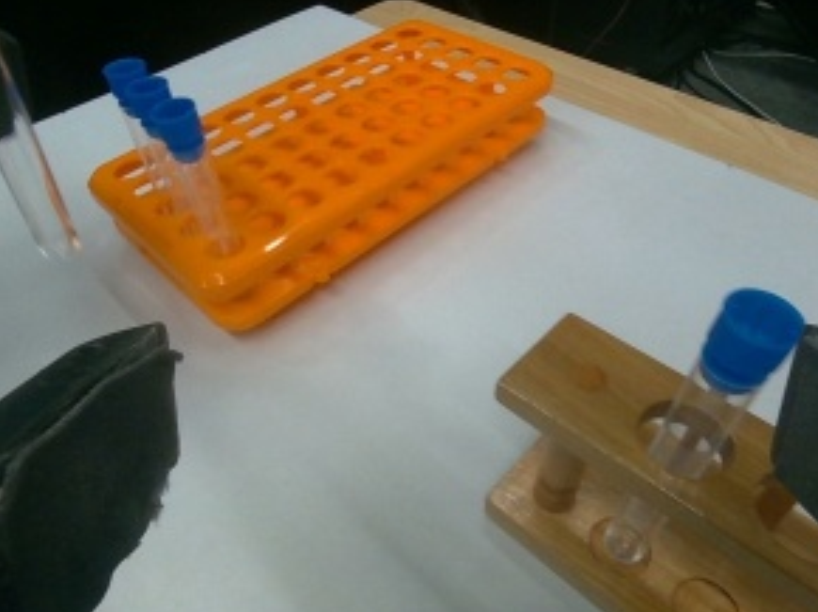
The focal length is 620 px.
> Starting at the blue cap at (754, 334) in the picture, which direction, left or right, leads horizontally to the blue-capped tube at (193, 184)?
Left.
> Would a robot that believes the blue-capped tube is further right than the blue cap at (754, 334) in this view be mistaken?
Yes.
> If the items were numbered upward starting from the bottom of the picture, which of the blue cap at (754, 334) or the blue-capped tube gets the smaller number?
The blue cap.
> In a re-render with exponential distance fog, which would show stronger contrast, the blue cap at (754, 334) or the blue-capped tube?
The blue cap.
> To make 'the blue-capped tube is ___ the camera than the blue cap at (754, 334)' false, which would you put in the blank, farther from or closer to?
Closer to.
